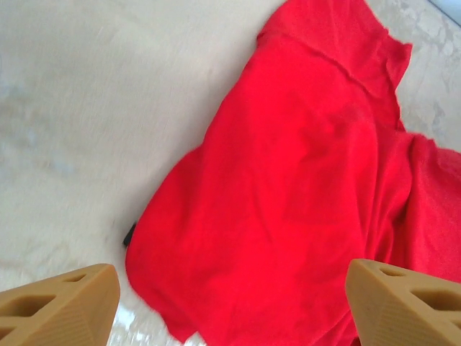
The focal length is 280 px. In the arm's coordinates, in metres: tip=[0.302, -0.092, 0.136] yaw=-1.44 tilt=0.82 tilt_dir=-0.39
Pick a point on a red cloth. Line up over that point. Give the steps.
Red cloth: at (307, 179)
Going straight down, the gripper lands at: (156, 256)
Error right in the picture ≈ 0.117 m
Error up in the picture ≈ 0.059 m
Picture right, in the arm's axes = (cos(yaw), sin(yaw)) = (cos(-1.44), sin(-1.44)) = (0.130, -0.991)
Picture up, in the arm's axes = (-sin(yaw), cos(yaw)) = (0.991, 0.130)
Move = error right × picture right + error up × picture up = 0.117 × (0.130, -0.991) + 0.059 × (0.991, 0.130) = (0.074, -0.108) m
Target = tip + move = (0.302, -0.092) + (0.074, -0.108) = (0.376, -0.200) m
Distance to move = √(0.074² + (-0.108)²) = 0.131 m
Lined up before the move (within 0.02 m)? 0.131 ≥ 0.02, so no
